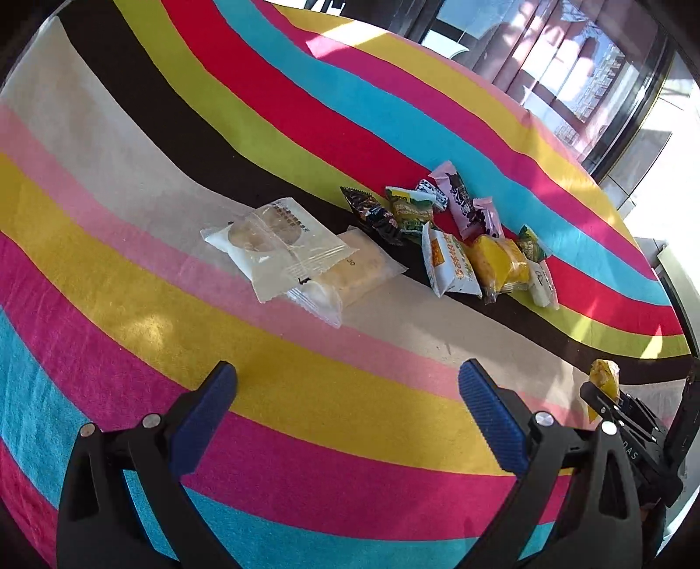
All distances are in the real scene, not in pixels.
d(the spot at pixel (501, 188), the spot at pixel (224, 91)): 13 in
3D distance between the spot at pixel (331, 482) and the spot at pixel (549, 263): 14 in
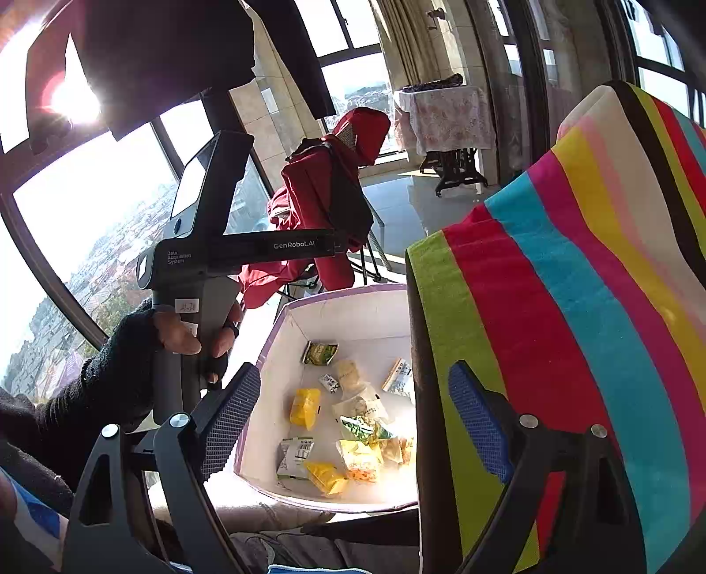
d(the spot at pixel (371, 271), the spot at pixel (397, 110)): 58 in
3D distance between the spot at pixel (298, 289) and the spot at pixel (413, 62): 79 in
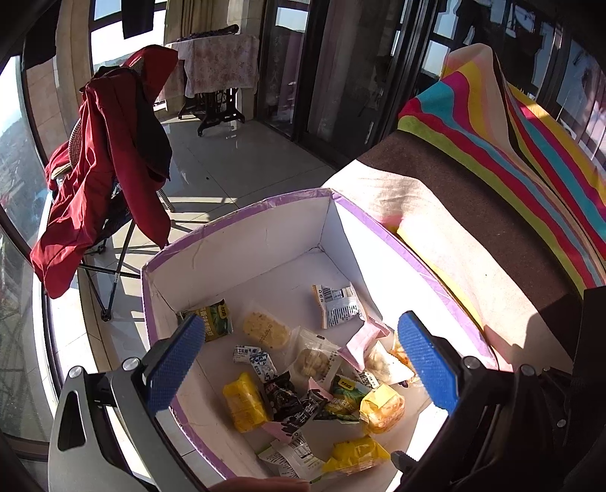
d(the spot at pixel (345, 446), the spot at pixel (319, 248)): 11 in
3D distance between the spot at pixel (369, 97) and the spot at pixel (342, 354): 49 in
